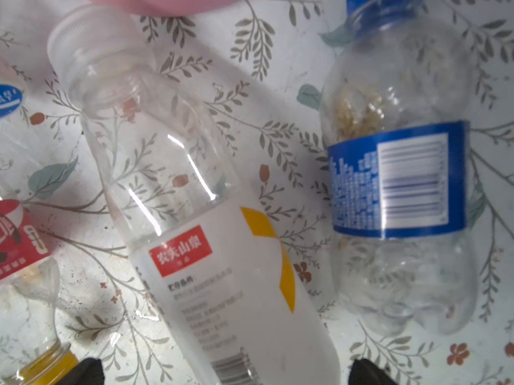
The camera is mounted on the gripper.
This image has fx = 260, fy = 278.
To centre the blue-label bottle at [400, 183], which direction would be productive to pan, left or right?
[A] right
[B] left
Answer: A
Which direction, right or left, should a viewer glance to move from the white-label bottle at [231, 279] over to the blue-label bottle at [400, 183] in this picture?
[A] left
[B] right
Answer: B
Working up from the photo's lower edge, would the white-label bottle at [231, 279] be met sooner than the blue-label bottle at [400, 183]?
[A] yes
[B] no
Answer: A
